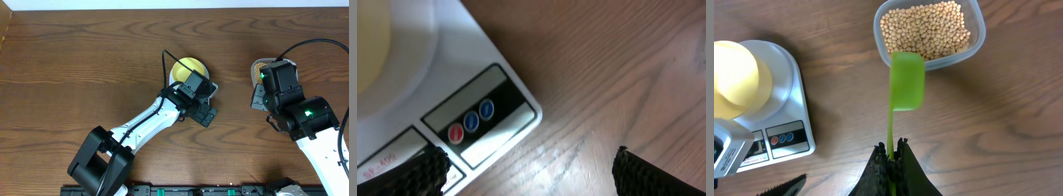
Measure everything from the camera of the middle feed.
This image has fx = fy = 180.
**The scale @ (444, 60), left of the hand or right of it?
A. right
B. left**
B

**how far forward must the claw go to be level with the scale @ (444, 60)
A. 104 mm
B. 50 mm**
B

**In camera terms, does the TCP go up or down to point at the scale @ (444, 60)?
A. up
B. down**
A

